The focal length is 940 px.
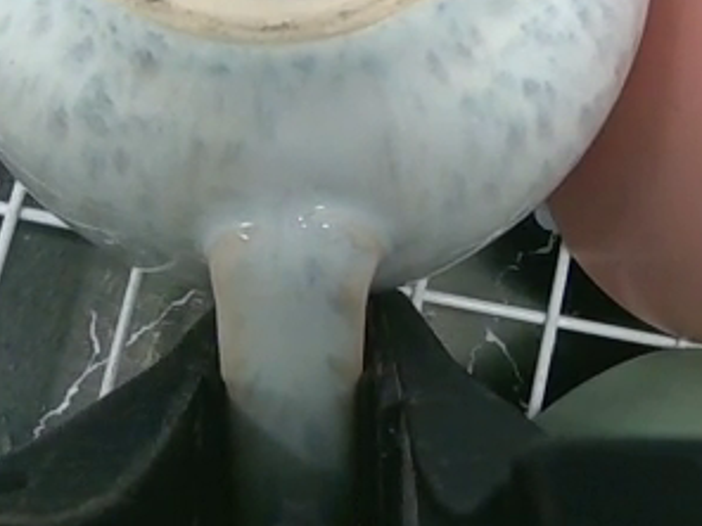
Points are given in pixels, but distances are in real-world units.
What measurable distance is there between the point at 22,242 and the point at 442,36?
15.1cm

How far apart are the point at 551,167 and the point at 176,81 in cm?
4.5

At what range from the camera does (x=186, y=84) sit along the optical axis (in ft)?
0.305

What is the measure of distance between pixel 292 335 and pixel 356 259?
0.011 m

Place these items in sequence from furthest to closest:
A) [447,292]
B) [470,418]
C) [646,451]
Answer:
[447,292] → [470,418] → [646,451]

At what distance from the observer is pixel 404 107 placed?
0.096 m

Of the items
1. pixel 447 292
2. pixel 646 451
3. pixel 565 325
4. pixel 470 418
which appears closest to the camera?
pixel 646 451

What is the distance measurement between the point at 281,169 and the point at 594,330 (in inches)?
4.52

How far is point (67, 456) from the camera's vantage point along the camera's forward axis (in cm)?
8.0

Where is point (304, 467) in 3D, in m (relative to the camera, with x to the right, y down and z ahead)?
(-0.005, 0.023, 0.108)

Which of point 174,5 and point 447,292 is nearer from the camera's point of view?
point 174,5

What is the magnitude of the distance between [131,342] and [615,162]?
124 millimetres

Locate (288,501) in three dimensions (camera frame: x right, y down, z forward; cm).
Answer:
(-0.7, 2.7, 10.9)

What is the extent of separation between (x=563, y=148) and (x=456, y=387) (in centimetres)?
3.2

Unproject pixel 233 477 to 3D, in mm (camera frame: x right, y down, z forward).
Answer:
(-13, 24, 109)

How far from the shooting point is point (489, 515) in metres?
0.044

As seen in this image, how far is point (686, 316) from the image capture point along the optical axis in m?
0.162

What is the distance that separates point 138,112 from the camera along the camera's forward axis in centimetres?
9.5

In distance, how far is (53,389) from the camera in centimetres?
21.6

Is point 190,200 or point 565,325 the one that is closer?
point 190,200

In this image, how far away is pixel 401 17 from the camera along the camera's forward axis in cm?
9.3

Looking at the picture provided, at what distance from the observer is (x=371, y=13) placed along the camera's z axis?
92 mm

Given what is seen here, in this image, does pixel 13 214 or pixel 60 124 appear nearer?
pixel 60 124
